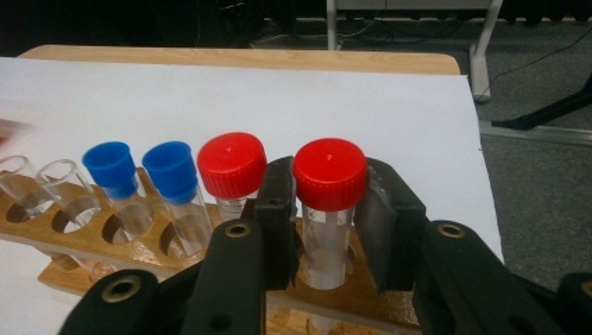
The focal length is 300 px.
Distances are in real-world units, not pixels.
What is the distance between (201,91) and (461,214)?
0.317 m

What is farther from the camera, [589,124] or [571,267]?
[589,124]

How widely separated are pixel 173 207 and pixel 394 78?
0.313 m

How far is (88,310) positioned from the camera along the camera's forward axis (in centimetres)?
5.0

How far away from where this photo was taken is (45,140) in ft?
1.132

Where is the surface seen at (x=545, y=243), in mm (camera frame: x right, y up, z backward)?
(692, -212, -834)

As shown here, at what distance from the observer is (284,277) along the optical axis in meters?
0.080

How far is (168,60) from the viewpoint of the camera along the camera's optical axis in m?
0.505

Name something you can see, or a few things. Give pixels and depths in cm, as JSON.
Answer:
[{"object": "end red-capped tube", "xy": [330, 173], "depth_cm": 8.5}]

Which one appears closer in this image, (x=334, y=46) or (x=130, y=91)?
(x=130, y=91)

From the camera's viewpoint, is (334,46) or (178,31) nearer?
(178,31)

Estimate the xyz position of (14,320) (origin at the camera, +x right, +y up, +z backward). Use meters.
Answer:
(-0.185, -0.101, -0.199)

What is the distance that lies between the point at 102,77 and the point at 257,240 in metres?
0.492

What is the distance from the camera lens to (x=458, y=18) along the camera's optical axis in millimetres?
1813

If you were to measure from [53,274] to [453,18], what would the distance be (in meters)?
2.199

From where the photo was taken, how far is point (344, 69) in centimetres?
42.1

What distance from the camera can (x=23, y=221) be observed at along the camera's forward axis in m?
0.149

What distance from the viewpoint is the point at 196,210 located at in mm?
117
